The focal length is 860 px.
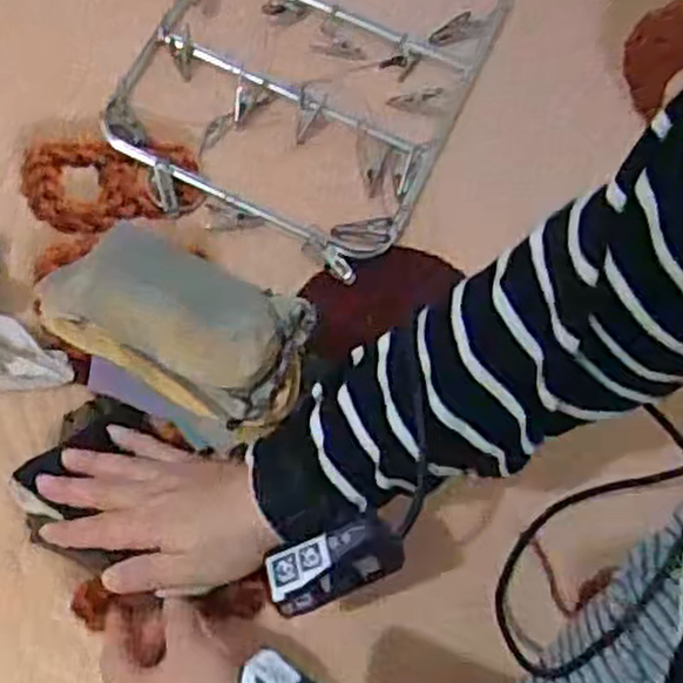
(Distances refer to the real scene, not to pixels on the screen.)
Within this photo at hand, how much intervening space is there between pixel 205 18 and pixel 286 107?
0.11m

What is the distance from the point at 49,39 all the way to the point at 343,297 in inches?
13.47

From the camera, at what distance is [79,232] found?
623 millimetres

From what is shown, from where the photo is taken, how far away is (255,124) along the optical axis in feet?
2.27

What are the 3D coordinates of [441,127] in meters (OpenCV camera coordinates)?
(0.079, -0.179, 0.717)

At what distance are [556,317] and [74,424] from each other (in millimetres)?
323

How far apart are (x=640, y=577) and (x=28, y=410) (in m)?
0.38

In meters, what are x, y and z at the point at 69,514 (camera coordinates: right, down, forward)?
(-0.173, 0.109, 0.534)

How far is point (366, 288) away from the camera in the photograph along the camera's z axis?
652 millimetres

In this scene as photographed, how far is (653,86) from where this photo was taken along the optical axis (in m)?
0.80

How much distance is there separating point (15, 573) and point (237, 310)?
0.22 metres

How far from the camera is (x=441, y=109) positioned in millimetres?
719

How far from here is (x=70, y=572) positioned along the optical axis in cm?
53.5

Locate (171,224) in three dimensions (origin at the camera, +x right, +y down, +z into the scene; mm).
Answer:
(-132, -91, 645)

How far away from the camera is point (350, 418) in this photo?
48.1 cm

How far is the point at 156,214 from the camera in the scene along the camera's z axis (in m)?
0.65

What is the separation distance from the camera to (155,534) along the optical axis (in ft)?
1.69
